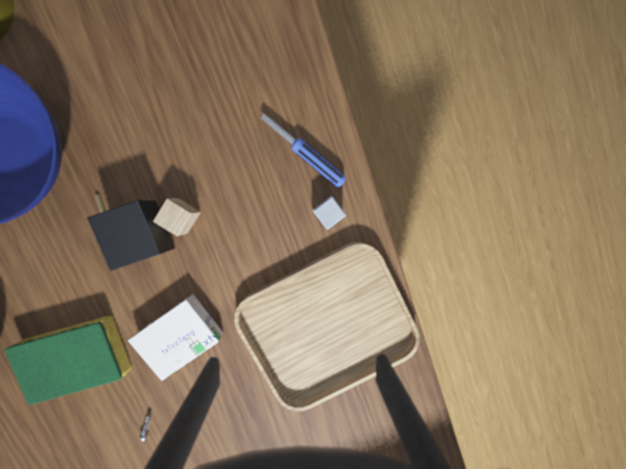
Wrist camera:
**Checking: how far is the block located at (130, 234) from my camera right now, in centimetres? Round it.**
~30 centimetres.

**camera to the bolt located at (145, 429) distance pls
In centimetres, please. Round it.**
~36 centimetres.

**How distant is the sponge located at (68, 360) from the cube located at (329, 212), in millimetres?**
~345 millimetres.

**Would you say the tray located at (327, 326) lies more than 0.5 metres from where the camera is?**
No.

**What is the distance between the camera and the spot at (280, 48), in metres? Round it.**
~0.32 metres.

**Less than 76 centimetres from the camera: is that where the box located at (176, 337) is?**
Yes.

